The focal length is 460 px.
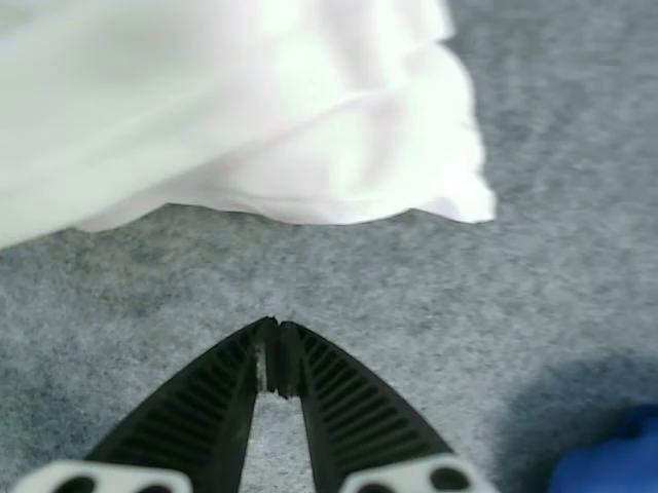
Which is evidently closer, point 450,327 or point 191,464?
point 191,464

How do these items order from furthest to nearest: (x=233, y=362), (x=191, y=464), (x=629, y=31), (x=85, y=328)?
(x=85, y=328)
(x=629, y=31)
(x=233, y=362)
(x=191, y=464)

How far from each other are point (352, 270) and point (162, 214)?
0.213ft

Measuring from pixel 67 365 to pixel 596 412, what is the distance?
0.20 m

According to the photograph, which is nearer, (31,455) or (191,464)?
(191,464)

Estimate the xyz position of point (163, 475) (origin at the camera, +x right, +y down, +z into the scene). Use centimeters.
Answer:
(-2.8, 3.7, 7.5)

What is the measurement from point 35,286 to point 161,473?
0.367ft

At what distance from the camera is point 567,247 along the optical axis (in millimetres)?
158

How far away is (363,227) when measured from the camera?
15.5cm

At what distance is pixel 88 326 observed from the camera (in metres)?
0.16

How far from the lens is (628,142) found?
146 mm

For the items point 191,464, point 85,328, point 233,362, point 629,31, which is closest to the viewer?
point 191,464

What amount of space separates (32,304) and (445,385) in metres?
0.15

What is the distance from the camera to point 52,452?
181mm

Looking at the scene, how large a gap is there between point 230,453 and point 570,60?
13.9 centimetres

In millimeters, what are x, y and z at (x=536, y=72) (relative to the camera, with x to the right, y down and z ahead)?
(60, -52, 139)

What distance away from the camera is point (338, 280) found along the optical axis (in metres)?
0.16

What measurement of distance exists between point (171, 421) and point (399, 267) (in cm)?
9.3

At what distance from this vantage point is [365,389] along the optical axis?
0.10 metres

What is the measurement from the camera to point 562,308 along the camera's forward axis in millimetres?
166

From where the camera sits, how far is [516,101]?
0.465 feet

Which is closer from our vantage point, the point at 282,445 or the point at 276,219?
the point at 276,219

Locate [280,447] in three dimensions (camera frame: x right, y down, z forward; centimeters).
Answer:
(-2.2, 7.9, 18.4)
